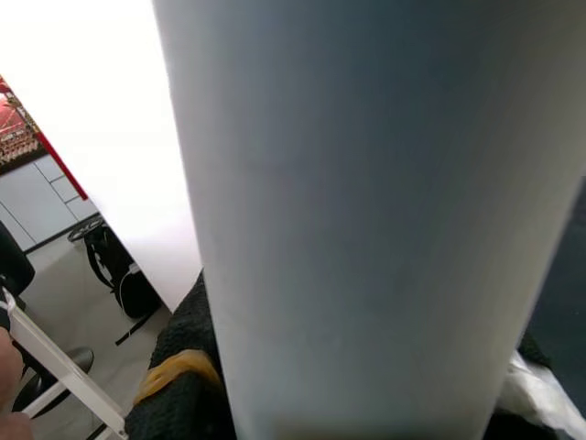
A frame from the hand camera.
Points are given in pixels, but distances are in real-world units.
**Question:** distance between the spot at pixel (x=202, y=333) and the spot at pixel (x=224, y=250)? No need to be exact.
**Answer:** The distance separating the spot at pixel (x=202, y=333) and the spot at pixel (x=224, y=250) is roughly 18 mm.

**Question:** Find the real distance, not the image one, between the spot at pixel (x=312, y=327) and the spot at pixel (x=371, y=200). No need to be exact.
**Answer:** As the crow flies, the spot at pixel (x=312, y=327) to the spot at pixel (x=371, y=200) is 23 mm.

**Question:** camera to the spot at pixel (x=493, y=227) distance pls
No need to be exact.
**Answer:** The spot at pixel (x=493, y=227) is at a depth of 50 mm.

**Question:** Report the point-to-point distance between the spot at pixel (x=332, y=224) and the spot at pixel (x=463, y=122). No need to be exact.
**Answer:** Going straight from the spot at pixel (x=332, y=224) to the spot at pixel (x=463, y=122) covers 20 mm.

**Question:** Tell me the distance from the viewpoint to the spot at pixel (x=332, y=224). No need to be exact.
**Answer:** The estimated depth of the spot at pixel (x=332, y=224) from the camera is 50 mm.

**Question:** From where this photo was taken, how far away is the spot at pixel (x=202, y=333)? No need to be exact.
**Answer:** The distance from the camera to the spot at pixel (x=202, y=333) is 67 mm.

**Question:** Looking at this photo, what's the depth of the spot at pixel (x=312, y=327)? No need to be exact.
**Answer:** The distance between the camera and the spot at pixel (x=312, y=327) comes out to 57 mm.

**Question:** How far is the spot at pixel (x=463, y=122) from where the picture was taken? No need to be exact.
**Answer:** In this image, the depth of the spot at pixel (x=463, y=122) is roughly 44 mm.

